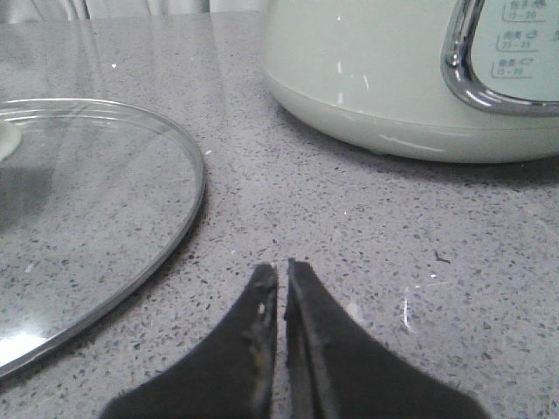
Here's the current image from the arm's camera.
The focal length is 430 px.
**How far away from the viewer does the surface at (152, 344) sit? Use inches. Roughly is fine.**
6 in

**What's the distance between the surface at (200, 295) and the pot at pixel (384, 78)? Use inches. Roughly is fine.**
5 in

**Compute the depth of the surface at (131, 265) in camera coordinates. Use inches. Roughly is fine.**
8 in

